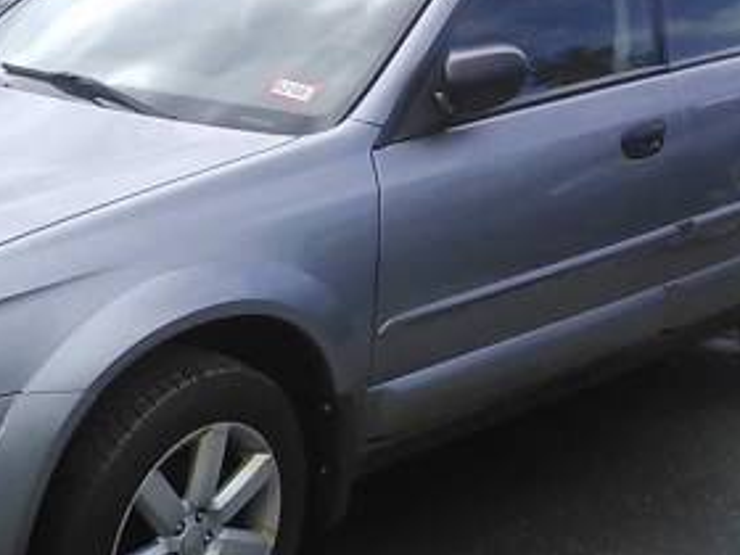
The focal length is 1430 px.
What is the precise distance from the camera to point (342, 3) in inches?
142

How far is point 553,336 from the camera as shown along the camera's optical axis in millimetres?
3803

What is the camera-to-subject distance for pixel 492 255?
353 centimetres

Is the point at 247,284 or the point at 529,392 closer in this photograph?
the point at 247,284

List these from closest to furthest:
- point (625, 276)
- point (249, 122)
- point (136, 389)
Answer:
point (136, 389), point (249, 122), point (625, 276)

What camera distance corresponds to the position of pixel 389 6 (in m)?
3.53

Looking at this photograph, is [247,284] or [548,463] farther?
[548,463]

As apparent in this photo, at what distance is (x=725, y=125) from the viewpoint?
169 inches

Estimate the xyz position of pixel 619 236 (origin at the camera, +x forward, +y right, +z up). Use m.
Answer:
(3.93, 0.66, 0.11)

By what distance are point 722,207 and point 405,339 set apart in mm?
1394

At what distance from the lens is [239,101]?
341cm

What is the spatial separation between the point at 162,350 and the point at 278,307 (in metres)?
0.28

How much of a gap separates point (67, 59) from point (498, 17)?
1131 mm

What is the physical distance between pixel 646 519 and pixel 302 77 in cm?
165

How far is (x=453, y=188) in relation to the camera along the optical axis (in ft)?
11.2

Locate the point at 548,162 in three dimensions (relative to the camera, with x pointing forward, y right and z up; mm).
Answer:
(3658, 441, 287)

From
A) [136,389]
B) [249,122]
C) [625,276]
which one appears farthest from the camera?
[625,276]

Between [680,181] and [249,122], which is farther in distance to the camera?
[680,181]

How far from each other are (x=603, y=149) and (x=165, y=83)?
116 cm

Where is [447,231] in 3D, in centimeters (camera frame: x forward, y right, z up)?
(340, 18, 11)

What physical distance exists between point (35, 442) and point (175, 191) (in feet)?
2.13

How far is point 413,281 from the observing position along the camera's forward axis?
3339mm

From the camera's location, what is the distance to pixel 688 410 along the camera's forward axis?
5013 mm
